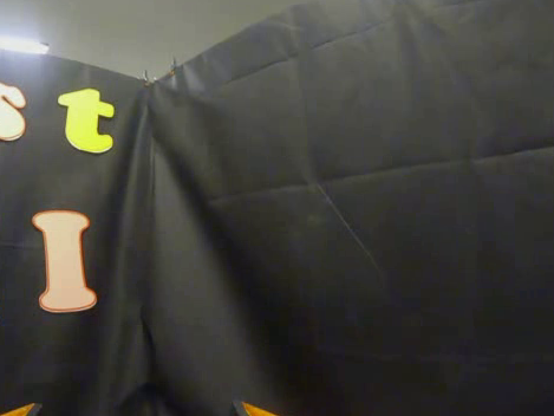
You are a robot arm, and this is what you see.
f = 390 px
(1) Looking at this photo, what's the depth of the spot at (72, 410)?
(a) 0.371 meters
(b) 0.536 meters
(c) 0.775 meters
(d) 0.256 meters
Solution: (c) 0.775 meters
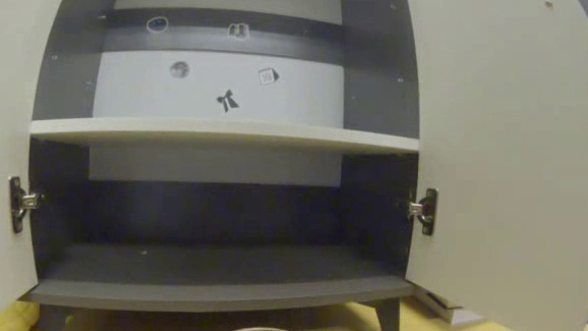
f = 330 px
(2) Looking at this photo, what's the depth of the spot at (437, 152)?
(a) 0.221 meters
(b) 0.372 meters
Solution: (b) 0.372 meters
